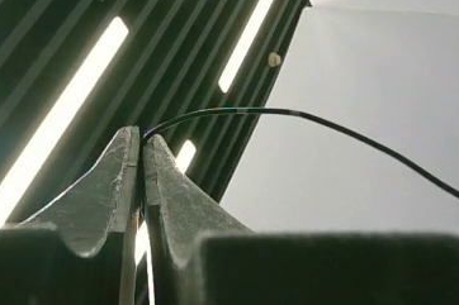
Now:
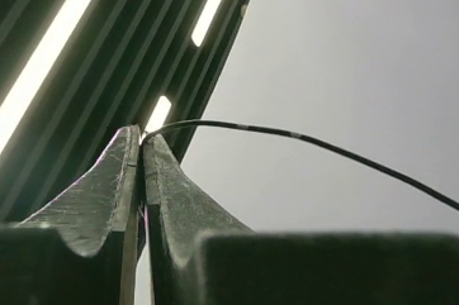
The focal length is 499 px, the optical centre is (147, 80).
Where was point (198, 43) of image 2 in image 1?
[225, 88]
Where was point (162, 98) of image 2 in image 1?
[188, 141]
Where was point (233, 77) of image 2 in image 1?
[272, 124]
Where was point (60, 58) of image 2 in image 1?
[89, 98]
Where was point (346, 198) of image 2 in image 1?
hidden
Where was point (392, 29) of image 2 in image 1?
[436, 83]
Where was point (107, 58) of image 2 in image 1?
[134, 100]
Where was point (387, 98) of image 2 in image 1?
[432, 152]
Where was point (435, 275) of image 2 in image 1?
on the gripper
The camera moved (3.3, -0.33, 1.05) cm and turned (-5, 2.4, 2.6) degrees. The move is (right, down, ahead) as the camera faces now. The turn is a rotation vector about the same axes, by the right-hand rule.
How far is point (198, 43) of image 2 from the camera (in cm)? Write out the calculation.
Same point in image 1: (225, 88)
Lens distortion: small
Without the rotation = (225, 88) rotated by (5, -2.4, -2.6) degrees = (203, 41)
Shift in x = 203 - 198 = 5 px, too small to triangulate
Depth by eye: about 311.2 cm
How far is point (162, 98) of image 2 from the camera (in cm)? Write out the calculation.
Same point in image 1: (188, 141)
Lens distortion: small
Without the rotation = (188, 141) rotated by (5, -2.4, -2.6) degrees = (169, 96)
Shift in x = 169 - 162 = 7 px, too small to triangulate
Depth by eye: about 287.3 cm
